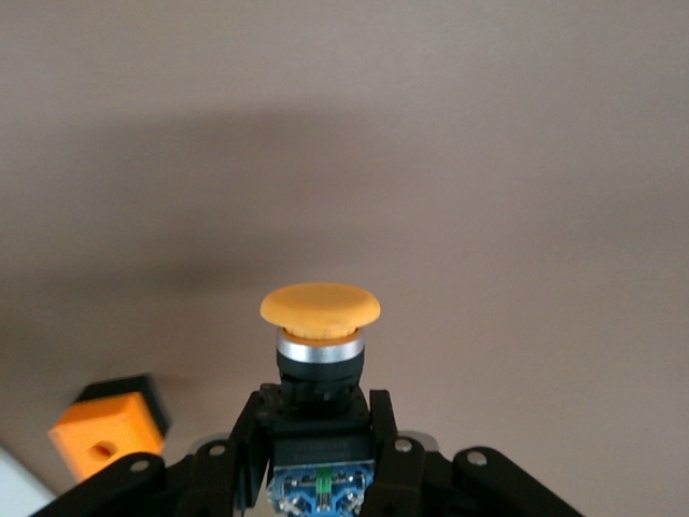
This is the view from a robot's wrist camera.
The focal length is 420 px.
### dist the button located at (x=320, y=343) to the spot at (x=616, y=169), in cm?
37.9 centimetres

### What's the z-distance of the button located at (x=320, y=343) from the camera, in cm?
13.3 centimetres

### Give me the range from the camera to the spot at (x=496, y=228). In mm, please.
404 millimetres

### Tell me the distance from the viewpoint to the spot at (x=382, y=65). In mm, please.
344 millimetres

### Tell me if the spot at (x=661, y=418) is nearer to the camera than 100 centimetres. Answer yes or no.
yes

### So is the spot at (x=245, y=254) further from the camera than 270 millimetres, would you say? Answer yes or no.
yes

